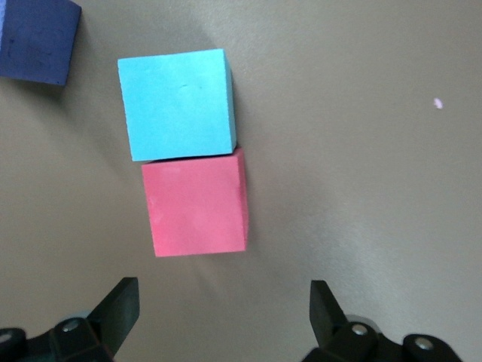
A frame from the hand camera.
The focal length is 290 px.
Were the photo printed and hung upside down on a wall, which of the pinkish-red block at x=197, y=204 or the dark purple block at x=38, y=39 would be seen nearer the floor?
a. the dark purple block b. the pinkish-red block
a
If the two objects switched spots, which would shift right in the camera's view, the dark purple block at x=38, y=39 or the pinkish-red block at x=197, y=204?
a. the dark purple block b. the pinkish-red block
a
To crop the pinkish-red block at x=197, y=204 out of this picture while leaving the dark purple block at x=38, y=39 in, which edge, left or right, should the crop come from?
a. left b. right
b
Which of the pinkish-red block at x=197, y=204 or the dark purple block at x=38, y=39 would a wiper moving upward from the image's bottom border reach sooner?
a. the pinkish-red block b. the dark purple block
a
